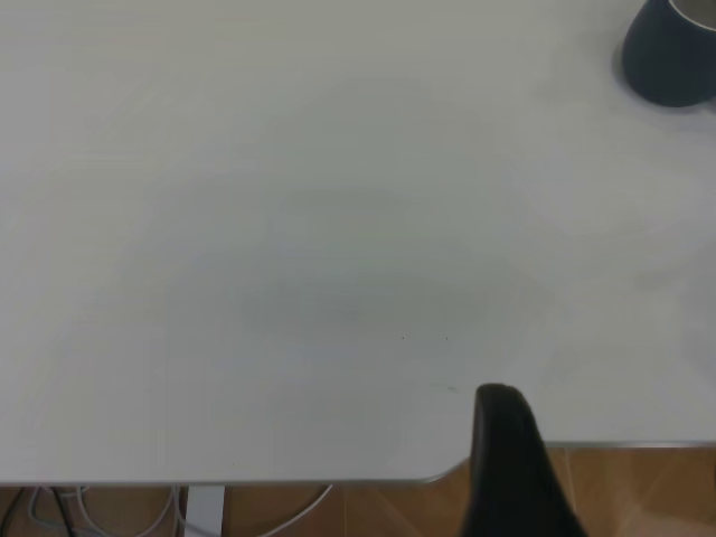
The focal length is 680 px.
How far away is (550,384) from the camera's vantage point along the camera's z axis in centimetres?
47.7

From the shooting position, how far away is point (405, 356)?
1.584 ft

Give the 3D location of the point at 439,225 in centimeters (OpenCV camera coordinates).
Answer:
(5.7, -4.0, 52.8)

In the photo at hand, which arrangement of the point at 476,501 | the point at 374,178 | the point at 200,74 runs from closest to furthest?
the point at 476,501 < the point at 374,178 < the point at 200,74

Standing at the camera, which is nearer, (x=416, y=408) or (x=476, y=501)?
(x=476, y=501)

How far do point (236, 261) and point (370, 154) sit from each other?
0.140m

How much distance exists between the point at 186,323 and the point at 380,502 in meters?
0.992

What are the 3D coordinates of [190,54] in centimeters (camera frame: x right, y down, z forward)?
(-14.9, -19.0, 59.0)

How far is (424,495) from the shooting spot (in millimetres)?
1383

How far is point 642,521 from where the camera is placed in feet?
4.554

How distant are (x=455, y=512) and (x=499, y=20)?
1.029 meters

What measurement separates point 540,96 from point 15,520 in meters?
1.357

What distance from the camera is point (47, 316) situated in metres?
0.486

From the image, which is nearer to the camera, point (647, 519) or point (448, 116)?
point (448, 116)

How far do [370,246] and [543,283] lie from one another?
131 mm

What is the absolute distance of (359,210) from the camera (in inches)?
20.93

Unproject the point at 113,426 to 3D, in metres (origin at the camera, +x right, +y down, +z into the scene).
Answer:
(-0.166, 0.099, 0.456)

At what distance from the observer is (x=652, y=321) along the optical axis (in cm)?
50.0

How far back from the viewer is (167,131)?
1.823 feet

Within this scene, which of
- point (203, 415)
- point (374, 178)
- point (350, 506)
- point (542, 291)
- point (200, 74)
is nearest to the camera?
point (203, 415)

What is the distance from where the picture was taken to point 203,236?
51.7 centimetres

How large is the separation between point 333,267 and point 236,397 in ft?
0.386
